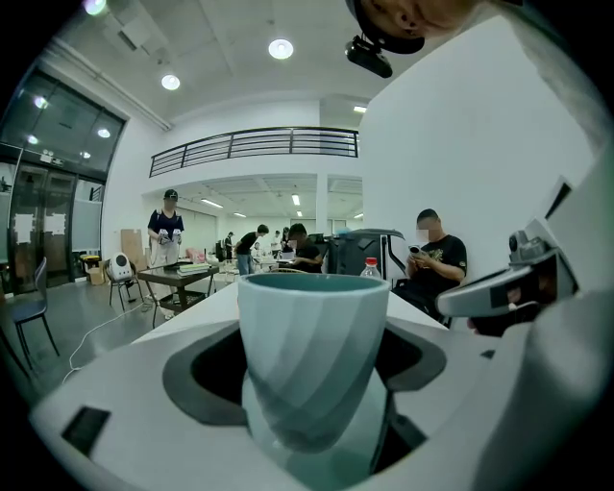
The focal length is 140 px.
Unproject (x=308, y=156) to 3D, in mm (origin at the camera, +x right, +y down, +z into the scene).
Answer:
(41, -1959, 2886)

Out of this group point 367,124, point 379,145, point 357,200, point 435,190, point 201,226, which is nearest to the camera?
point 435,190

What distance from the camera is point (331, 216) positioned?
5.984 metres

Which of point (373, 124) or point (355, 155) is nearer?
point (373, 124)

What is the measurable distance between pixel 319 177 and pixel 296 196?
1.624 metres

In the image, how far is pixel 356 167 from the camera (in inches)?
111.99

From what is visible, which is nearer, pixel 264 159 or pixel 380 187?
pixel 380 187

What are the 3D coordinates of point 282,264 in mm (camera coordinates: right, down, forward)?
(-316, 244, 1806)

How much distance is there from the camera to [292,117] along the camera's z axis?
308.0cm

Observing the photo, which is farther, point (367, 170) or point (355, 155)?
point (355, 155)

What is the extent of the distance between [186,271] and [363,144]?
3647 millimetres

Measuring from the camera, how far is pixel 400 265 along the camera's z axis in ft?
4.237

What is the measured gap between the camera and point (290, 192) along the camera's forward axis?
4.537 metres

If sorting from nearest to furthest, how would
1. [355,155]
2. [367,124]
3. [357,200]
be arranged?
[367,124] < [355,155] < [357,200]

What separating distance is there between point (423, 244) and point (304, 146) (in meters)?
3.200

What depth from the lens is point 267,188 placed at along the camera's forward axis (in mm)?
4175

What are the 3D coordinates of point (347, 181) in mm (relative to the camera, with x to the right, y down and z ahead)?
(979, -1570, 3292)

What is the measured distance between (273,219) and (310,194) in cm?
239.7

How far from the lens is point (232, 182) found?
353.4 centimetres

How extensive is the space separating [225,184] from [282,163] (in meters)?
1.950

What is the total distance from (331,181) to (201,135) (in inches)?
156.32

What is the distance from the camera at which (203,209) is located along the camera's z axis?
5441mm

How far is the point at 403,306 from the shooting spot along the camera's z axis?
409mm
